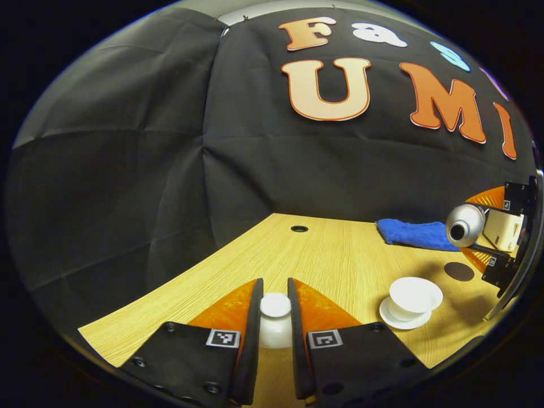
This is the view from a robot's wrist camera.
Where along the depth axis is pixel [332, 243], counting from the camera (cm)? Tell me briefly.
Roughly 46.0 cm from the viewpoint.
Where along the depth axis is pixel [238, 234], counting from the camera (cm)? Tell me briefly.
Roughly 76.0 cm from the viewpoint.
Where along the depth axis is pixel [206, 294], counting from the camera (cm)? Tell me briefly.
Roughly 24.2 cm from the viewpoint.
Where along the depth axis is pixel [272, 336], counting from the camera (cm)? Tell me briefly.
Roughly 7.5 cm from the viewpoint.
Where along the depth axis is pixel [136, 130], counting from the camera (cm)? Tell me briefly.
Roughly 36.5 cm from the viewpoint.
Where along the depth axis is pixel [410, 138], counting from the camera (cm)? Tell me briefly.
Roughly 44.1 cm from the viewpoint.
Quick one: depth of pixel [313, 239] (cm)? Answer in a sentence.
I'd estimate 48.7 cm.
What is the true 3D distance from pixel [272, 336] to pixel [206, 294] (cm)? Tell me briefly.
21.4 cm or so.
